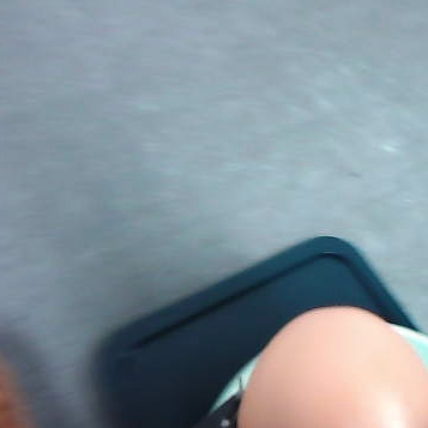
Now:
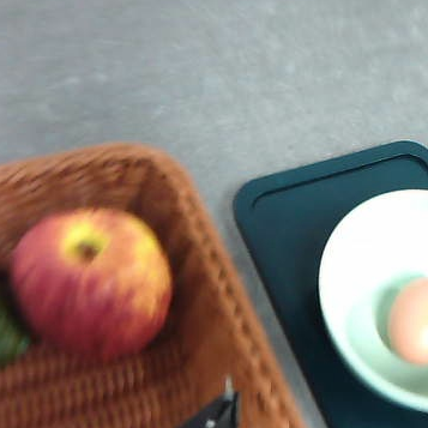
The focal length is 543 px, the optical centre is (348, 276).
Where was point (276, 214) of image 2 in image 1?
[160, 365]
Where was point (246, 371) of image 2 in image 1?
out of view
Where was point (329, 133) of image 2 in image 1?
[225, 244]
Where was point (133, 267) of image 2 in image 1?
out of view
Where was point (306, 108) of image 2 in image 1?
[195, 217]
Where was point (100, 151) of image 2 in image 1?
out of view
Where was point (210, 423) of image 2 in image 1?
on the gripper
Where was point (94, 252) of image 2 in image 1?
out of view
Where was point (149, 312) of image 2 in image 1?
out of view
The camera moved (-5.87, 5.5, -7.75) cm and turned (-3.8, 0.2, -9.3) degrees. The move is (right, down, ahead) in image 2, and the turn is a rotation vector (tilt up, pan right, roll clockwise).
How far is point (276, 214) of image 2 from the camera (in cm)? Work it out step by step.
Same point in image 1: (160, 365)
Lens distortion: small
Without the rotation = (160, 365) rotated by (3.8, -0.2, 9.3) degrees = (150, 297)
Disparity in x = 150 - 276 = -126 px
Pixels from centre = 150 - 348 = -198 px
Depth = (focal length × move right - pixels from centre × move ahead) / disparity = (543 × (-5.87) - (-198) × (-7.75)) / (-126) = (-3187.41 - 1534.5) / (-126) = -4721.91 / (-126) = 37.5 cm
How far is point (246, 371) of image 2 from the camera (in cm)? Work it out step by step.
Same point in image 1: out of view, so can't triangulate
Depth ≈ 26.9 cm
